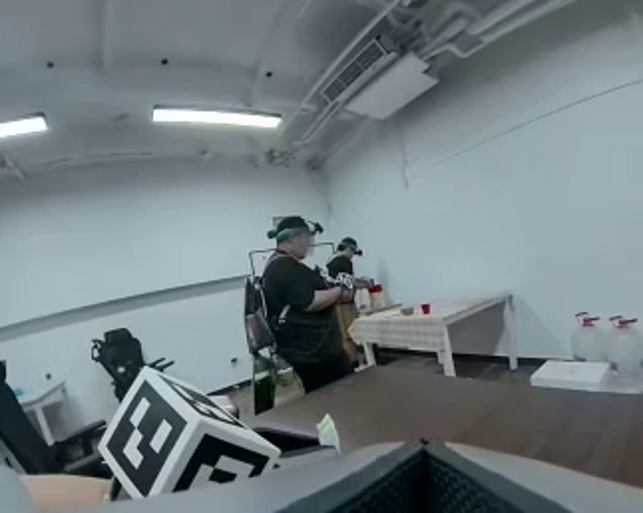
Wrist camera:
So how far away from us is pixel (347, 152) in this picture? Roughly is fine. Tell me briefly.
Roughly 469 cm from the viewpoint.

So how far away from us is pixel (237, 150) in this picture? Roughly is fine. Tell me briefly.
Roughly 446 cm from the viewpoint.

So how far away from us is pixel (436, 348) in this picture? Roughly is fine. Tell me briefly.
Roughly 195 cm from the viewpoint.

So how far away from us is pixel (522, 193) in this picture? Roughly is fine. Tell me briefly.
Roughly 226 cm from the viewpoint.

